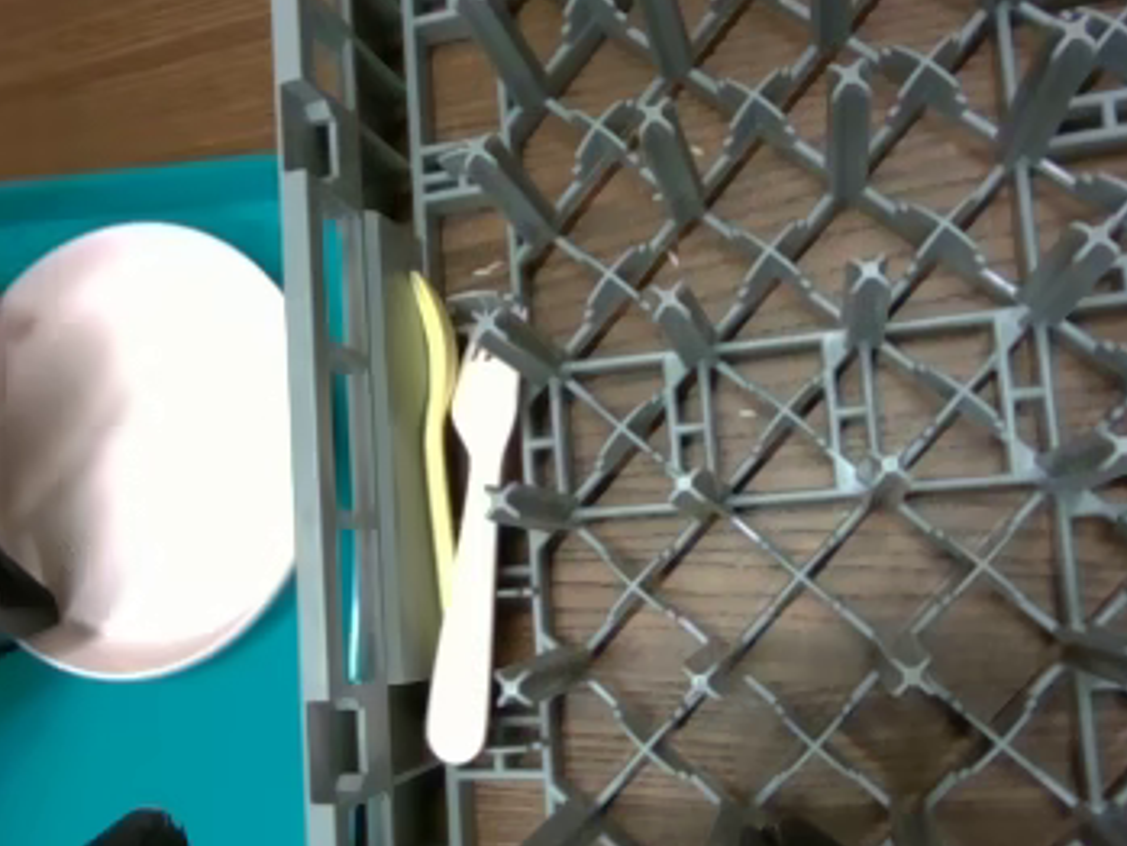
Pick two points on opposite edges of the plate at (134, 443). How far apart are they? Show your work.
Actual span ≈ 19.2 cm
Opposite edges: (106, 228), (134, 676)
Apparent span = √((134 − 106)² + (676 − 228)²) = 449 px
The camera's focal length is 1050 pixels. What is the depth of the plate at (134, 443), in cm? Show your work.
Depth = focal length × actual span ÷ apparent span = 1050 × 19.2 ÷ 449 = 44.9 cm
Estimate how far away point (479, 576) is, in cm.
35.3
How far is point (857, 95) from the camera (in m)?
0.29
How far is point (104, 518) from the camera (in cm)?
44.6
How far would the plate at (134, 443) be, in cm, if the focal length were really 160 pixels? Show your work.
Depth = focal length × actual span ÷ apparent span = 160 × 19.2 ÷ 449 = 6.8 cm
